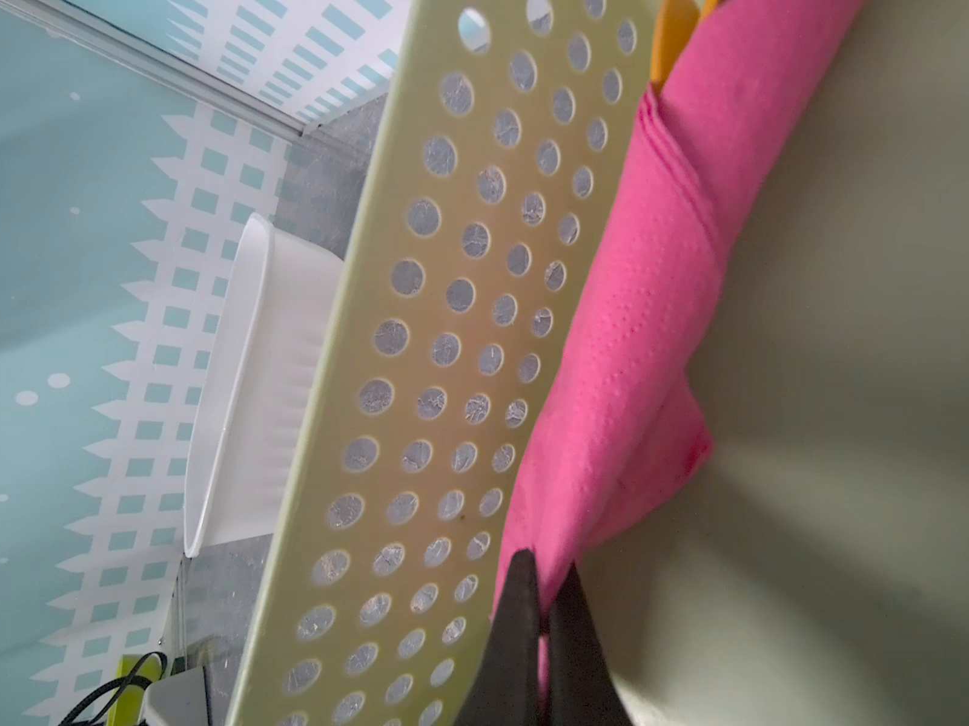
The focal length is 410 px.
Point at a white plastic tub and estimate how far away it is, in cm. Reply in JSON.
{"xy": [284, 278], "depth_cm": 27.6}
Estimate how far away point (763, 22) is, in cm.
7.5
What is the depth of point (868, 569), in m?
0.084
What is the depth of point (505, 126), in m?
0.114
